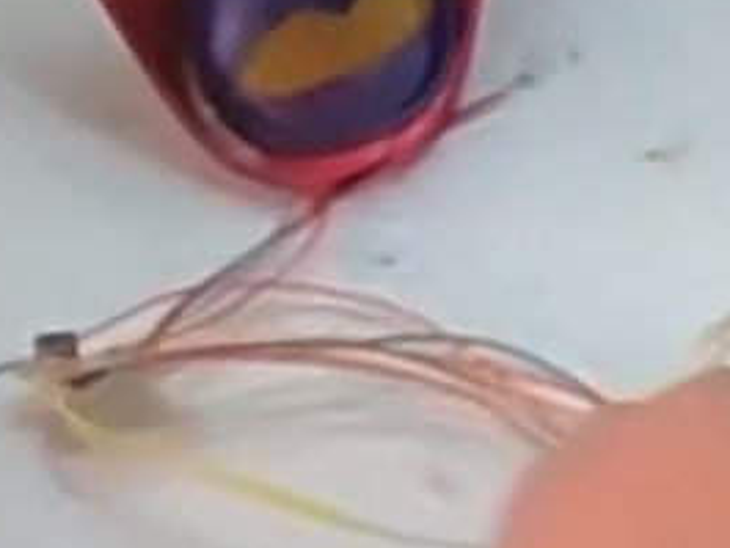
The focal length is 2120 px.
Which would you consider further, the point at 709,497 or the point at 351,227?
the point at 351,227

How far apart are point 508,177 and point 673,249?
0.120 feet

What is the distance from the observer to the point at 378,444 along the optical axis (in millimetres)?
401

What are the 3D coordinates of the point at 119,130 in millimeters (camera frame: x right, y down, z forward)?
(-50, -30, 440)

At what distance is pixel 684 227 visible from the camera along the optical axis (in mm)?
421

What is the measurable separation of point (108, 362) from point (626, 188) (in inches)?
4.26

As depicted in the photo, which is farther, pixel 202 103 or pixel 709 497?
pixel 202 103

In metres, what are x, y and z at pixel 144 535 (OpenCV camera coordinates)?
(-0.040, 0.048, 0.400)

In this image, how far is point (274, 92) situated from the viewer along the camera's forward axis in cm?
41.9

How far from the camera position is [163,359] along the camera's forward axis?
409 millimetres

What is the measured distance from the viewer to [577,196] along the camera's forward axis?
0.425m

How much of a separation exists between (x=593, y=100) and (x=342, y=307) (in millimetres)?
69

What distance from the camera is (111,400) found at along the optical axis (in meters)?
0.404

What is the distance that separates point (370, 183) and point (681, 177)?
0.063m

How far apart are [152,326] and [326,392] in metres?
0.035

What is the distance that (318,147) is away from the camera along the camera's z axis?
16.78 inches

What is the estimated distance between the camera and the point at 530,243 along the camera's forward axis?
0.421 metres

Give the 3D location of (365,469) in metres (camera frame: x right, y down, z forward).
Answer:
(0.000, 0.036, 0.399)

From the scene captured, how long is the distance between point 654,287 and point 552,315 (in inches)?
0.84

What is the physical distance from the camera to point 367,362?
410 mm
